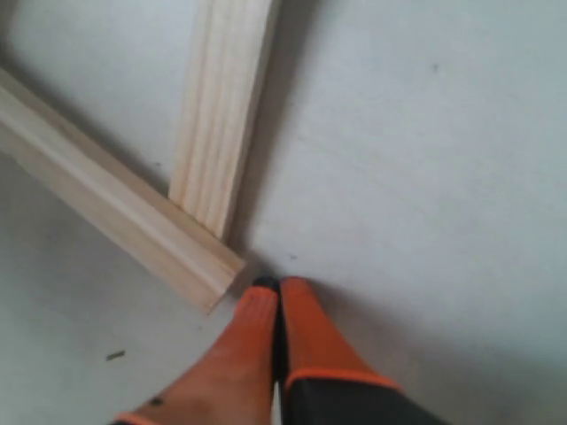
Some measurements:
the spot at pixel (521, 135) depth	9.7 cm
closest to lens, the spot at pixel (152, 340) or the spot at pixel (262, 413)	the spot at pixel (262, 413)
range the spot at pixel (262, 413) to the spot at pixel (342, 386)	1.5 cm
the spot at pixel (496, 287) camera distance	10.6 cm
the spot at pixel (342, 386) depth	6.9 cm
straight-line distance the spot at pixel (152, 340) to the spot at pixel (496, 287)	10.4 cm
